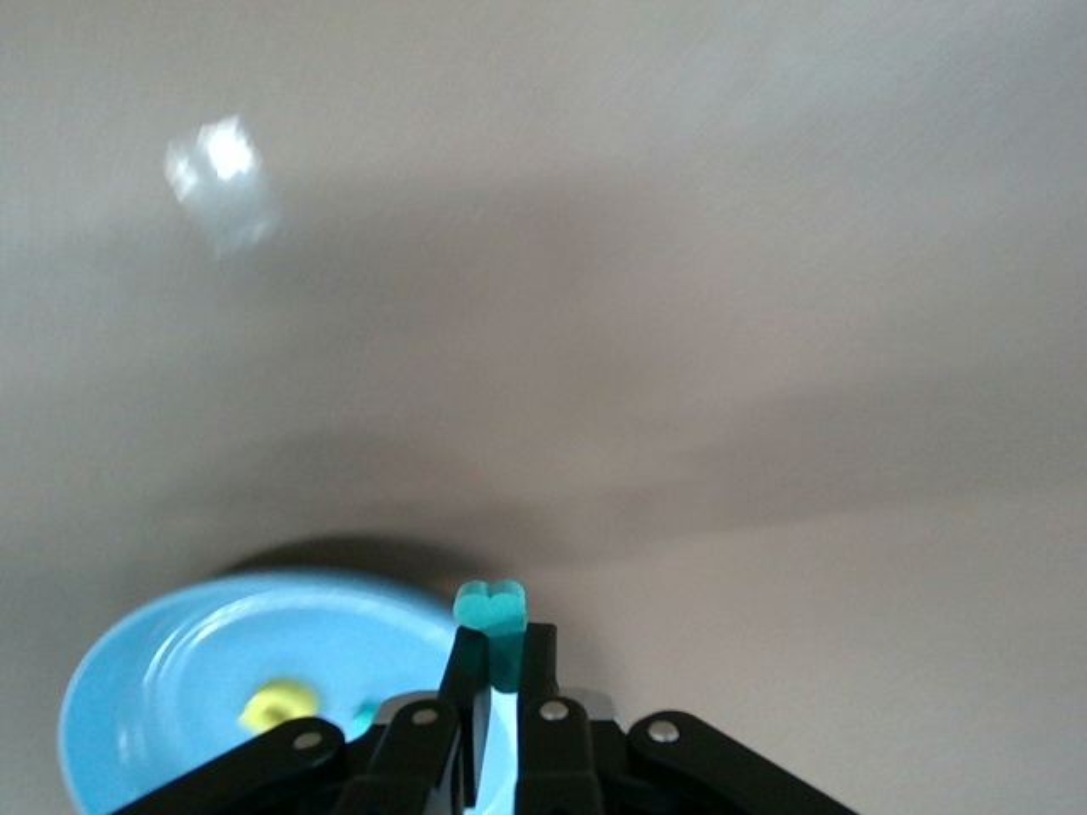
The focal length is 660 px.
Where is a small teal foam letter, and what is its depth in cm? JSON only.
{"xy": [493, 607], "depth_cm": 15.0}
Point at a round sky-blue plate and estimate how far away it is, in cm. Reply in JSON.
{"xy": [172, 663], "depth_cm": 25.0}
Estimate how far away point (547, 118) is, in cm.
17.9
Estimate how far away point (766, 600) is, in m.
0.235
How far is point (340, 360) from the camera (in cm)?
20.9
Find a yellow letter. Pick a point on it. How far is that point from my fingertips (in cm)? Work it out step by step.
Where the fingertips would meet: at (507, 663), depth ≈ 16.4 cm
Yellow letter: at (277, 705), depth ≈ 25.2 cm
Forward = object depth − fingertip depth = 25.2 − 16.4 = 8.8 cm
Right of the fingertips ≈ -9.4 cm
Down from the fingertips ≈ 5.0 cm
Straight-line distance = √(forward² + right² + down²) = √(8.8² + (-9.4)² + 5.0²) = 13.8 cm
